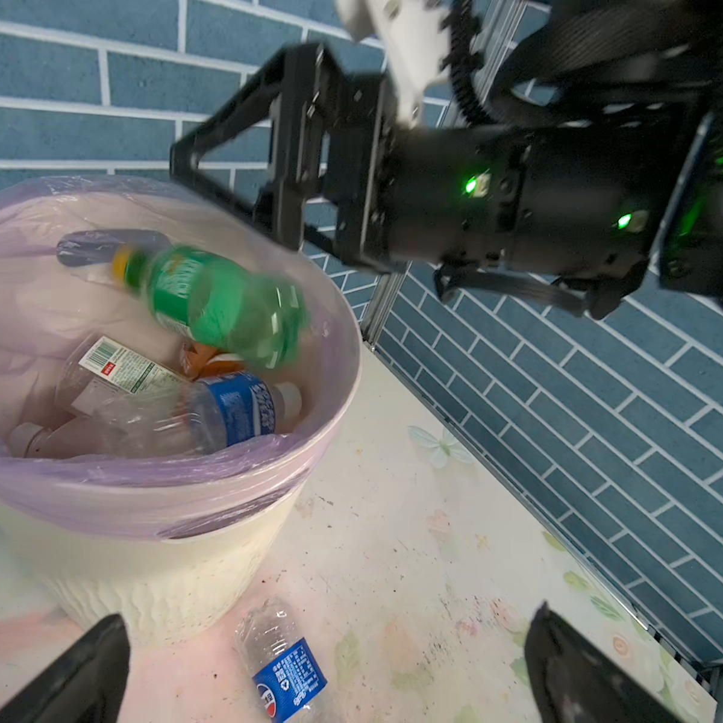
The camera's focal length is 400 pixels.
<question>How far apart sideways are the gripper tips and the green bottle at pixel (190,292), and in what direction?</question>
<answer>0.086 meters left.</answer>
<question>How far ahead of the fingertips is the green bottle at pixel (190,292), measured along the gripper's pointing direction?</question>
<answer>0.207 meters.</answer>
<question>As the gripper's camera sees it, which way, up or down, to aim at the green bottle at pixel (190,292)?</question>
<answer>Up.</answer>
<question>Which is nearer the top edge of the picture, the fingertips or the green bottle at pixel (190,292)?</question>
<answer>The green bottle at pixel (190,292).</answer>
